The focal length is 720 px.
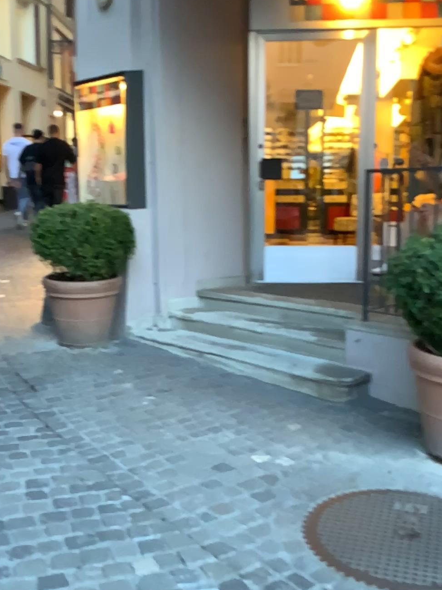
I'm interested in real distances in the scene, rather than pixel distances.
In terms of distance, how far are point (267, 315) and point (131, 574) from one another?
107 inches

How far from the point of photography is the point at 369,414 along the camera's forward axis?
372cm

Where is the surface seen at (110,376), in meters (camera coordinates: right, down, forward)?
(-0.66, 0.49, 4.33)

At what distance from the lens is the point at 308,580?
2.21 meters

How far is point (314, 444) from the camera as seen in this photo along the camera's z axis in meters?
3.31

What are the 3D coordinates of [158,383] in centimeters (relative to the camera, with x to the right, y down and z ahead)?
(-37, 52, 421)

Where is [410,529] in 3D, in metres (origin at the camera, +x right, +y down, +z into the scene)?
(0.67, 0.83, 2.53)

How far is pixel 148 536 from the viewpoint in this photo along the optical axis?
8.07ft

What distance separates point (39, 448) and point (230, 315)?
2.02 metres

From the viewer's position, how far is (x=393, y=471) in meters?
3.03

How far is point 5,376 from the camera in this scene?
4256 mm

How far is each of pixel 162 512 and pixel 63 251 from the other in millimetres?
2562

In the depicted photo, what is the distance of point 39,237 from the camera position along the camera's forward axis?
190 inches

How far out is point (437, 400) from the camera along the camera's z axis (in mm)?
3052

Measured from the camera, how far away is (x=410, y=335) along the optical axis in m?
3.18

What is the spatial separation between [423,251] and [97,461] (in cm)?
163
